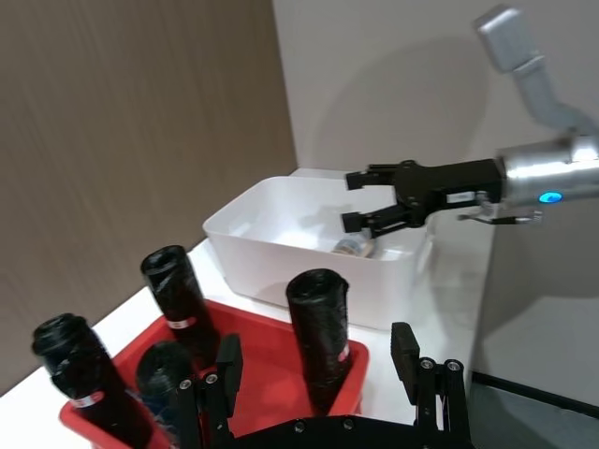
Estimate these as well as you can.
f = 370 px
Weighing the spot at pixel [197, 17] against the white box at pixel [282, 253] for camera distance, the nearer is the white box at pixel [282, 253].
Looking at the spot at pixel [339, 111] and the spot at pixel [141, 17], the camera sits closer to the spot at pixel [141, 17].
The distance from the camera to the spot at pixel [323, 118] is 86.8 cm.
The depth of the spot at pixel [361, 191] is 57.7 cm.
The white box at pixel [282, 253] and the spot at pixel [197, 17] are 46.2 cm apart.
